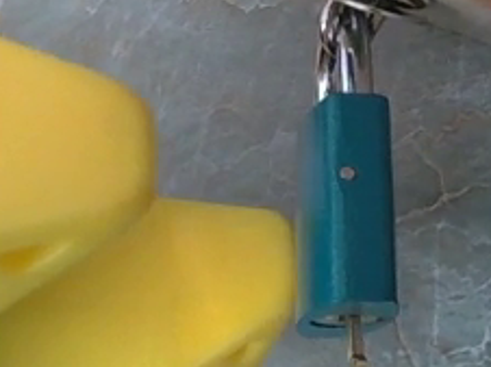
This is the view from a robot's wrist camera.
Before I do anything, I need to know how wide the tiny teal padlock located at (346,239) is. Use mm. 11 mm or so.
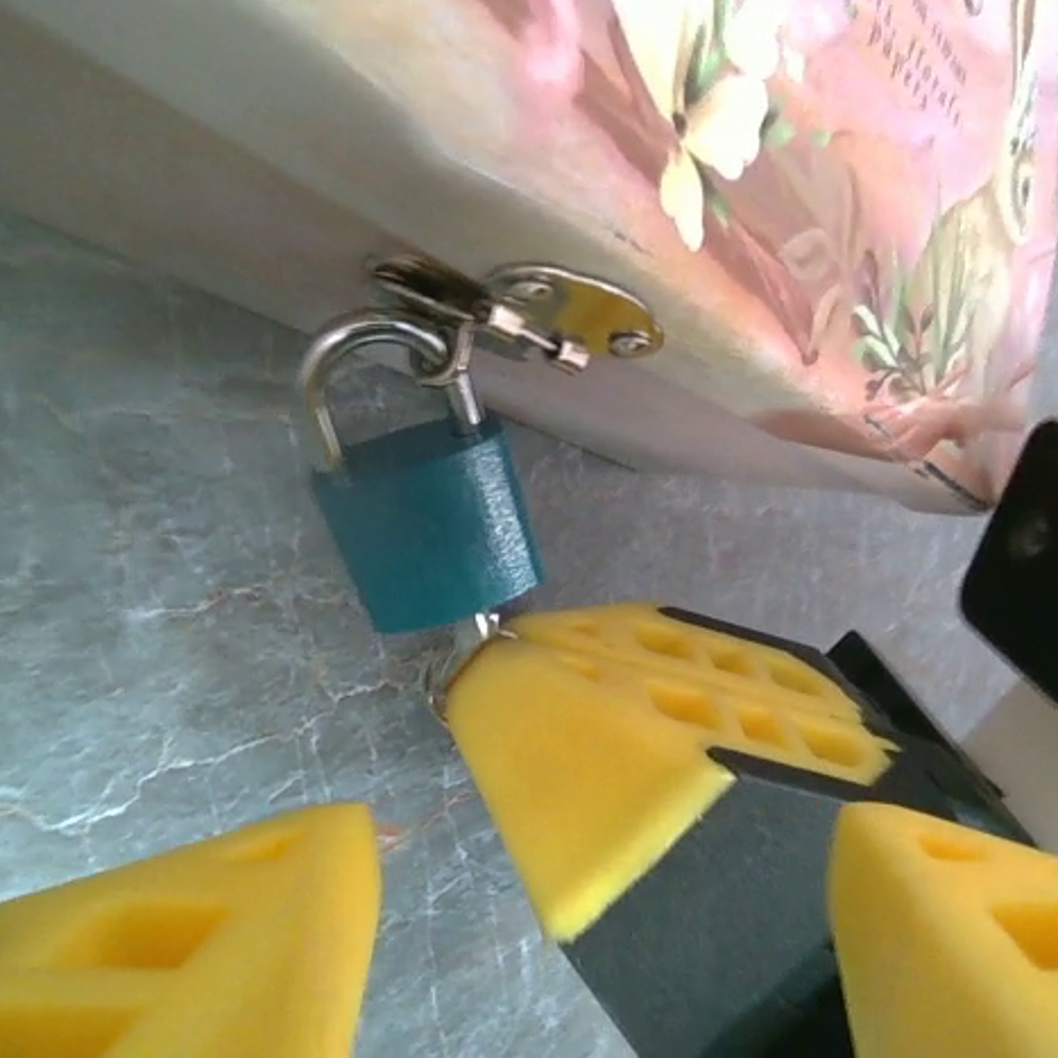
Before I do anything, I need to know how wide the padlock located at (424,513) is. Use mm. 26 mm or so.
